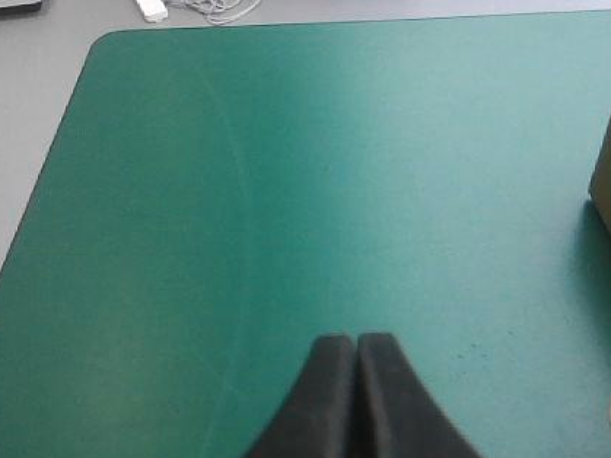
**How much distance separates the camera from the spot at 286,428? Answer in cm. Format: JSON**
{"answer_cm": 8.8}

**What depth does the camera see the spot at 565,414 at? Answer in cm. Format: JSON**
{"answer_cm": 46.4}

**In three-dimensional space, how far apart are the spot at 417,133 and the spot at 41,257? Answer in cm. Format: JSON**
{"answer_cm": 33.9}

